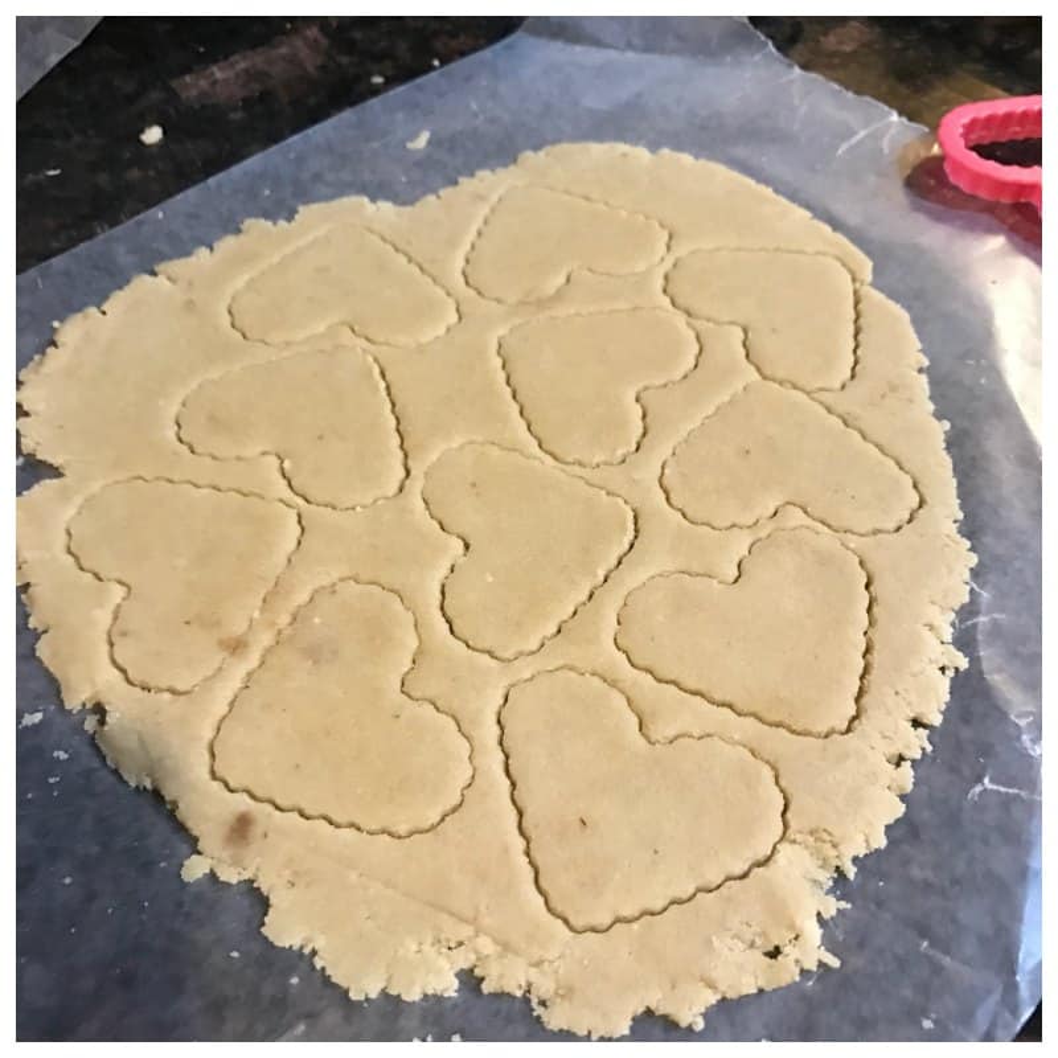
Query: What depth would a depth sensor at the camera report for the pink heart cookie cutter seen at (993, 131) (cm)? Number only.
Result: 63.9
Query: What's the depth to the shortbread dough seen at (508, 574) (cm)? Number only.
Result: 51.6
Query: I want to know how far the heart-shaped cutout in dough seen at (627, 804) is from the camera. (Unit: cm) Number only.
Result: 47.2
